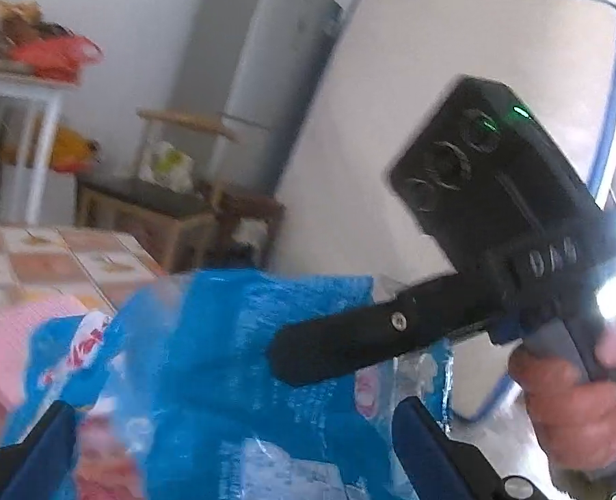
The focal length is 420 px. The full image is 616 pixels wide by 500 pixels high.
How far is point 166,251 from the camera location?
132.2cm

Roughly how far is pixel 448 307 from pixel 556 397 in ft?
0.331

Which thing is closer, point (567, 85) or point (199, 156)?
point (567, 85)

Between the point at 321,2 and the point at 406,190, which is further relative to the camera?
the point at 321,2

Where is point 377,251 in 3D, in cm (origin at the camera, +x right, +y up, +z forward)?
(30.7, -0.4, 185.5)

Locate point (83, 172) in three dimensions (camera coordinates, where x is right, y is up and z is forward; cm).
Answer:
(-114.5, 43.1, 193.7)

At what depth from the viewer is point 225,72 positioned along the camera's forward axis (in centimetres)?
209.3

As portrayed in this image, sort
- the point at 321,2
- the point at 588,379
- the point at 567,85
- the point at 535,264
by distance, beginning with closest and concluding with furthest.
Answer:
the point at 535,264 → the point at 588,379 → the point at 567,85 → the point at 321,2

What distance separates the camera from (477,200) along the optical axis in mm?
197

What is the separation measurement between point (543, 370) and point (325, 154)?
2055 mm

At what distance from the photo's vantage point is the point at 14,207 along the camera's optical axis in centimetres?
159.4

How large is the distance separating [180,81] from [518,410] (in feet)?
8.669

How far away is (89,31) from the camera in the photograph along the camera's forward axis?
6.472 feet

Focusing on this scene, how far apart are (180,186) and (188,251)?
502 mm

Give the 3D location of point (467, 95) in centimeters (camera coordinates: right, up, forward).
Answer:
(7.9, 7.5, 18.3)

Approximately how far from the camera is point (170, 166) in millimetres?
2197

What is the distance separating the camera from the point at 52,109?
3.081ft

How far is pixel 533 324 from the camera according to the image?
0.163 m

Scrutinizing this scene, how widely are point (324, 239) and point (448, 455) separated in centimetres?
197.6

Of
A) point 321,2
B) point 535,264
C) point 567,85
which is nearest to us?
point 535,264

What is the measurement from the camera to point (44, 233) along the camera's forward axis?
0.580 m

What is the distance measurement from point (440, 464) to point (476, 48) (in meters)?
1.993

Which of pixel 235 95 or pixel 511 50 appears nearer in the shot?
pixel 511 50
